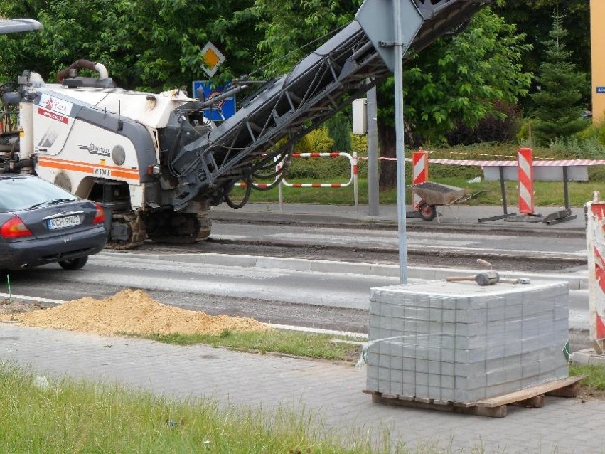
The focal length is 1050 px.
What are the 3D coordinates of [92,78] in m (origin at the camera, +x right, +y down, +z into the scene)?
(-4.04, -2.85, 20.22)

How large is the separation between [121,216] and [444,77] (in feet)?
28.9

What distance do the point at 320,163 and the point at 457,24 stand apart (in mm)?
16332

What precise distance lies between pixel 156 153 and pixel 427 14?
5302 mm

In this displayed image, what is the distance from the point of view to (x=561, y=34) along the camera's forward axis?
124 ft

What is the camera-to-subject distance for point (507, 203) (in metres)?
24.0

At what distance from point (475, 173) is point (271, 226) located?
30.2ft

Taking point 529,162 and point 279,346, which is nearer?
point 279,346

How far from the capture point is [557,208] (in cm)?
2275

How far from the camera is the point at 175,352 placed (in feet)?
31.6

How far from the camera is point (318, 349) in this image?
31.0ft

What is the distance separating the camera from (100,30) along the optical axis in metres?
31.1

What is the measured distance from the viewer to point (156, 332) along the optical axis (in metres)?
10.5

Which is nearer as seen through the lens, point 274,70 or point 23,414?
point 23,414

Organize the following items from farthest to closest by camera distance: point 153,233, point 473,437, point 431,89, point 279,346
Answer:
1. point 431,89
2. point 153,233
3. point 279,346
4. point 473,437

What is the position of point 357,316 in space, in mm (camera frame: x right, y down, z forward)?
(608, 991, 11696)

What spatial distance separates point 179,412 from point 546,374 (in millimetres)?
2679

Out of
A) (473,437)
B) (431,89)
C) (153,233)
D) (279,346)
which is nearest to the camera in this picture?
(473,437)

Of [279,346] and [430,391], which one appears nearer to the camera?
[430,391]

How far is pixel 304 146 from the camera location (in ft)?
118

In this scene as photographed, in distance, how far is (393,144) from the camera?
2580cm

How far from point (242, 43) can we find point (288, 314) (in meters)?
17.3

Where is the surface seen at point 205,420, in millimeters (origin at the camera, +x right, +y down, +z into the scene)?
(-594, 1185, 6465)
